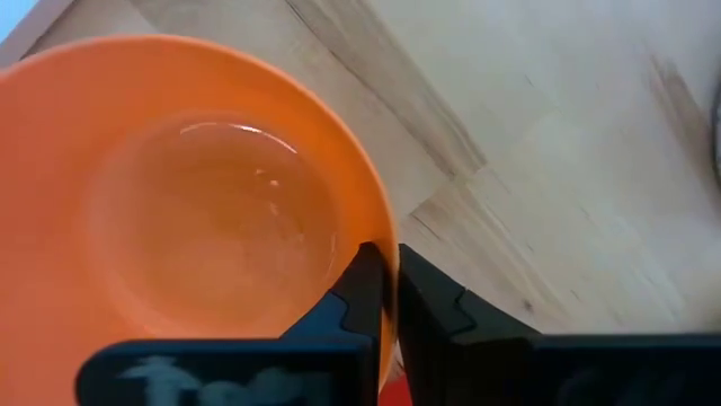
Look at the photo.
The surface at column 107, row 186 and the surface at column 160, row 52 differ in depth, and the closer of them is the surface at column 160, row 52.
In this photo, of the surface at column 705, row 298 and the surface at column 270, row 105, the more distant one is the surface at column 705, row 298.
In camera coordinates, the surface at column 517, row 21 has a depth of 12.6cm.
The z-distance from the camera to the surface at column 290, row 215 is 13.1cm.
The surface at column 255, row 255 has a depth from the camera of 13.6cm.
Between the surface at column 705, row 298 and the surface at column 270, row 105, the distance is 20.3cm.
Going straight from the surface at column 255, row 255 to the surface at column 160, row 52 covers 7.2cm.
